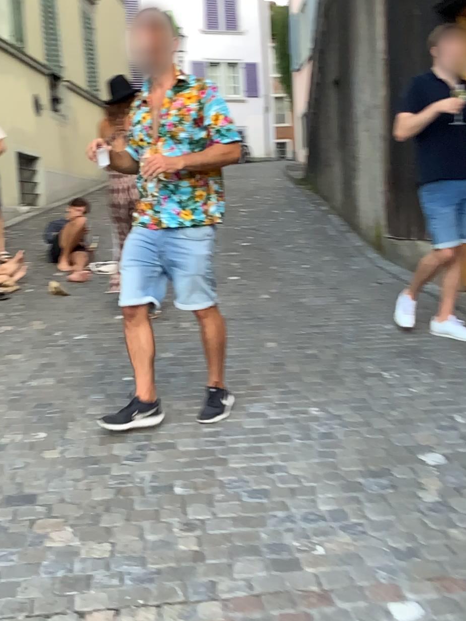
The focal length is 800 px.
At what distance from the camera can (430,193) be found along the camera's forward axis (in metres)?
4.84

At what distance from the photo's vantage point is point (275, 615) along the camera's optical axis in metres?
2.22

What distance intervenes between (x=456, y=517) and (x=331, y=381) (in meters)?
1.51

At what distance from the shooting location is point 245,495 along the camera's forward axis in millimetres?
2959

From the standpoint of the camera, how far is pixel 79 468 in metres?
3.19

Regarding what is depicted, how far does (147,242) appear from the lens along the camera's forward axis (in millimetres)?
3529

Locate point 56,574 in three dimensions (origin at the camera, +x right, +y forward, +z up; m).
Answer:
(-0.53, 2.44, -0.80)

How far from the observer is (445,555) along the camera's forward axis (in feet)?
8.20

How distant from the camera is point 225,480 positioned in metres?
3.09

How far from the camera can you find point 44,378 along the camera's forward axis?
4.30 m

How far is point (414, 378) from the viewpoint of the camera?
4.21m

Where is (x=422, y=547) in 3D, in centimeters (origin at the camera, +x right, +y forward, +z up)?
(60, 255, -75)

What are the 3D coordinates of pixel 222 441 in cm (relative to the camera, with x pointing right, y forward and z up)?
(-5, 346, -57)
